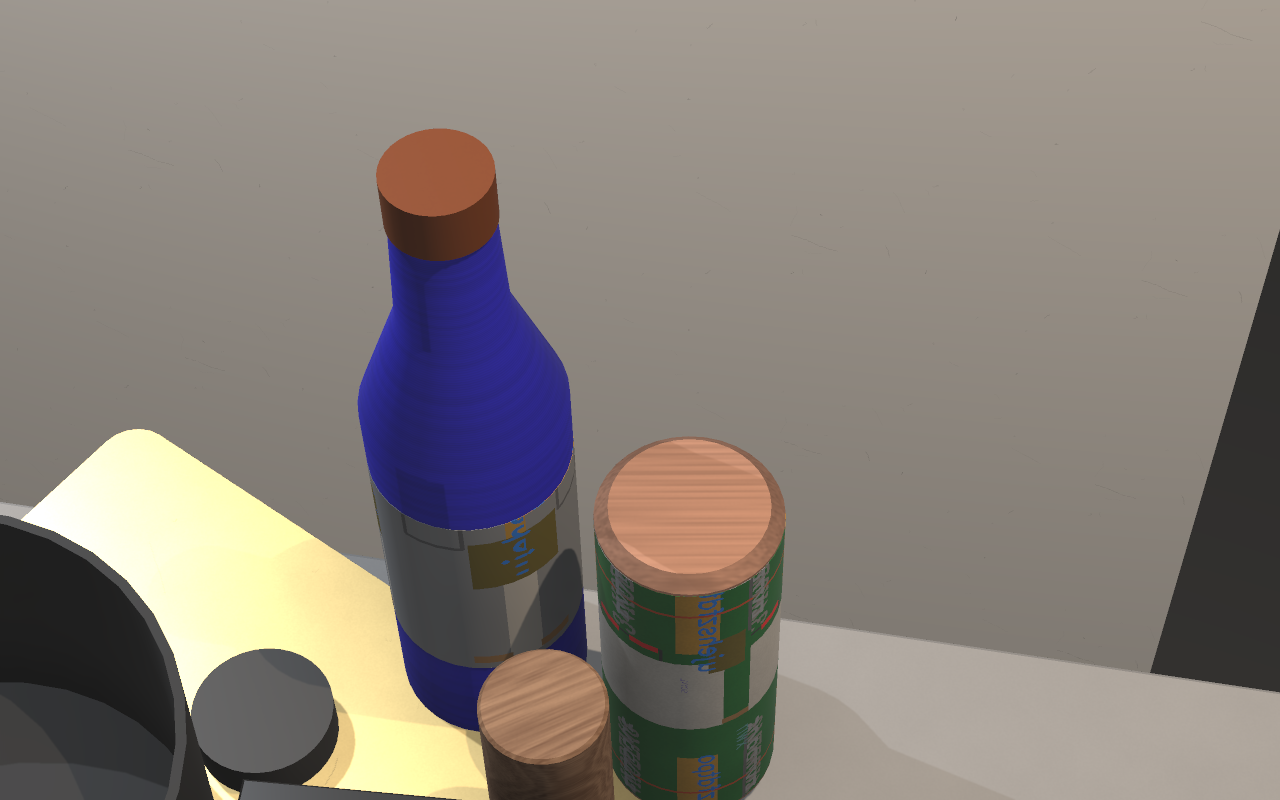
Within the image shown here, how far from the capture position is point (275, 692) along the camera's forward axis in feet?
2.501

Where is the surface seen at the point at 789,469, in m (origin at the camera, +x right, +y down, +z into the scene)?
(0.079, 0.037, 1.276)

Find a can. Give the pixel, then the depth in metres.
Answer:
(690, 617), 0.654 metres

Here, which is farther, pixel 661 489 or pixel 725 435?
pixel 725 435

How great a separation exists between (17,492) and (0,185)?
0.288 m

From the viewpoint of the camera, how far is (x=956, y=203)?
3.574ft

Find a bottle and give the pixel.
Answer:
(466, 437)

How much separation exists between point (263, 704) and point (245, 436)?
0.601 meters

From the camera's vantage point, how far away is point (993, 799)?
752 mm

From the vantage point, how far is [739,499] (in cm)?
65.9

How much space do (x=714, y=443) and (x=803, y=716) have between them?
0.138 m

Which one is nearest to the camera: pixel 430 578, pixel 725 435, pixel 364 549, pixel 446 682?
pixel 430 578

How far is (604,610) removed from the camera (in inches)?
26.82

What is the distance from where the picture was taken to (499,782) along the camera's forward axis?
2.236 ft

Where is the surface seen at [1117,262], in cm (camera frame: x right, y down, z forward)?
(21.9, -6.3, 110.0)

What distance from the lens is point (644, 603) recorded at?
655mm

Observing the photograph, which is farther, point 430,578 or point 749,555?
point 430,578

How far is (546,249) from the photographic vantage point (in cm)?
116.9

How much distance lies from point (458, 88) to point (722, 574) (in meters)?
0.494
